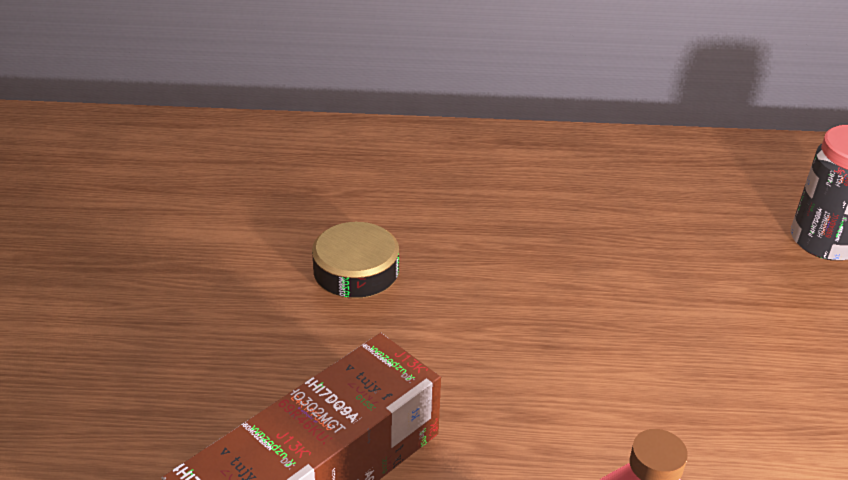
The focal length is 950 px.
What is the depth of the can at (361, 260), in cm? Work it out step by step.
Actual size ≈ 8.2 cm
Edges: (313, 260), (398, 260)
Size in pixels = 398 − 313 = 85 px
Depth = focal length × actual size / size in pixels = 950 × 8.2 / 85 = 91.6 cm
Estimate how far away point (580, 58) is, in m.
1.267
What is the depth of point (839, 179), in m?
0.923
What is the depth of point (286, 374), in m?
0.840
